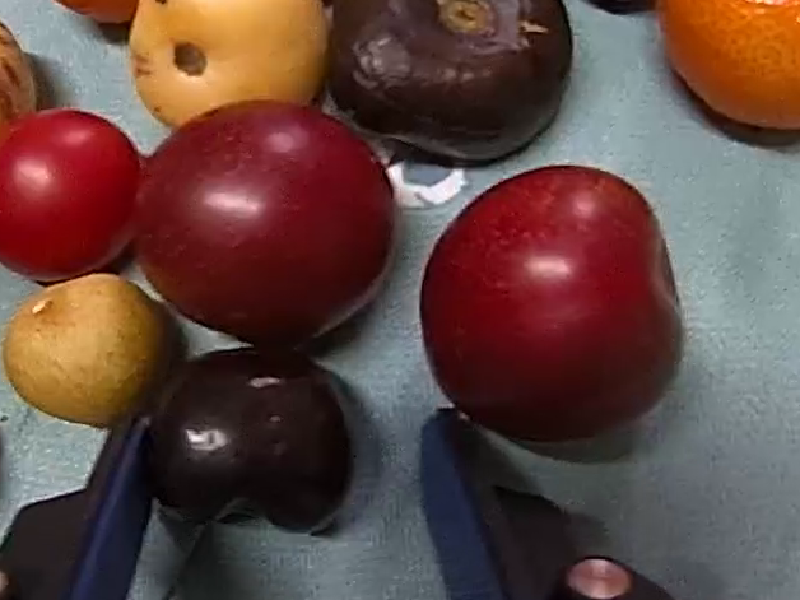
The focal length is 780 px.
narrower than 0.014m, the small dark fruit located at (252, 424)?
no
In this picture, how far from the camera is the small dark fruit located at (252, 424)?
about 11cm
